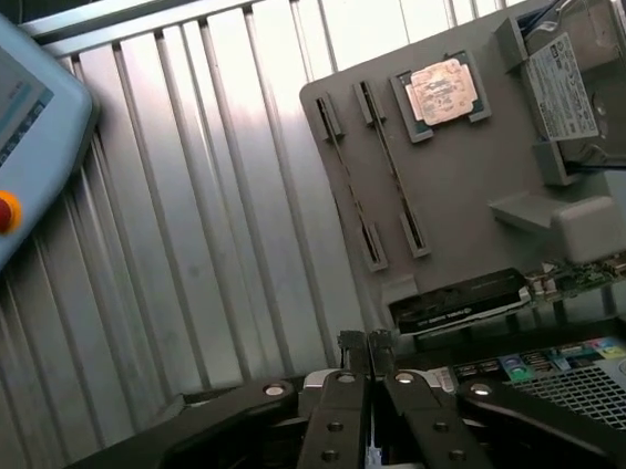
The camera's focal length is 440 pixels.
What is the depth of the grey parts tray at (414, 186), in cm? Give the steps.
Physical size ≈ 16.8 cm
Opposite edges: (335, 197), (537, 132)
Size in the image = sqrt((537 - 335)^2 + (197 - 132)^2) = 212 px
Distance = focal length * physical size / size in the image = 440 * 16.8 / 212 = 34.9 cm
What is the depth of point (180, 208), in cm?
38.4
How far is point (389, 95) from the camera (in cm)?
34.8
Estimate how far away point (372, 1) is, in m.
0.352
